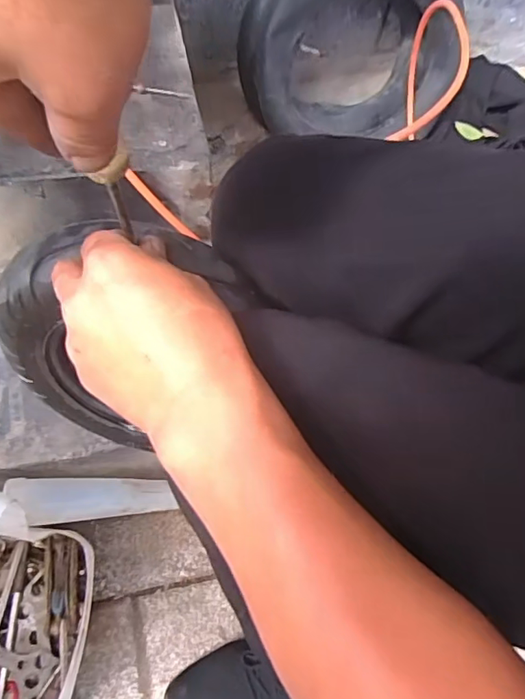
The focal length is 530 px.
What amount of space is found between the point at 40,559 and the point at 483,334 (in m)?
0.563

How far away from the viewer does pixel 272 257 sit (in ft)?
1.251

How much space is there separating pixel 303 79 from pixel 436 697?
117.1cm

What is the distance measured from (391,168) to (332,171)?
0.134 feet

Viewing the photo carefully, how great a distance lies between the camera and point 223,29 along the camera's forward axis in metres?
0.970

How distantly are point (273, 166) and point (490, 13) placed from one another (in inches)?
37.79

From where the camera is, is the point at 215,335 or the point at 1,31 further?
the point at 215,335

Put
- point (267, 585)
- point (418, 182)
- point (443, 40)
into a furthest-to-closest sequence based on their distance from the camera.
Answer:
point (443, 40)
point (418, 182)
point (267, 585)

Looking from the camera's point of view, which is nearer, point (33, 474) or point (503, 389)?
point (503, 389)

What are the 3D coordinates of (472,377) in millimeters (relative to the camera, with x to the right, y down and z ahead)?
(129, 18, 330)

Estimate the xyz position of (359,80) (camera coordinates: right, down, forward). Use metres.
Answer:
(0.190, -0.530, 1.107)

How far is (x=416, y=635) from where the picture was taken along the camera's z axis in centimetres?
18.5

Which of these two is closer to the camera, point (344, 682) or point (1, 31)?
point (1, 31)

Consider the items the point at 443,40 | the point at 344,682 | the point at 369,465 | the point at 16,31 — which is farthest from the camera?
the point at 443,40

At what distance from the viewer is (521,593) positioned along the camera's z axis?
0.919 feet

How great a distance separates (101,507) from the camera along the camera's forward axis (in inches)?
22.74

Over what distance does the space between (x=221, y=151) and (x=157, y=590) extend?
767 mm

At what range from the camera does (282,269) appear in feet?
1.256

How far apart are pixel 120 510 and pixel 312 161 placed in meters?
0.435

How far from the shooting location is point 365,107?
1.029 meters

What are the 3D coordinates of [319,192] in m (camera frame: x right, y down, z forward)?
(0.038, -0.107, 0.376)

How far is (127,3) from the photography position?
0.531 feet

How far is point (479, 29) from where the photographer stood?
111.0 centimetres
